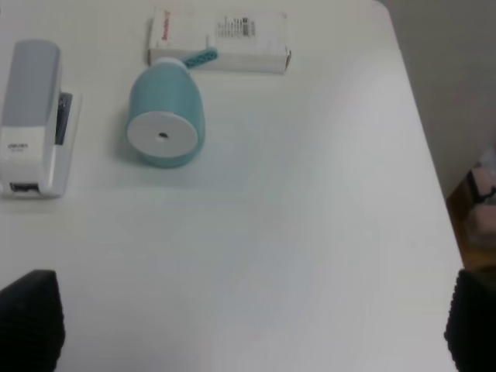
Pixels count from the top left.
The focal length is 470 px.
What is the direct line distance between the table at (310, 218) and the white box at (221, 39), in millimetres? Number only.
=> 226
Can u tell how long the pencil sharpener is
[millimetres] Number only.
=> 100
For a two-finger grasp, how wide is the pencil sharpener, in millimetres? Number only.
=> 64
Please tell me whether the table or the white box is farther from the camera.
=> white box
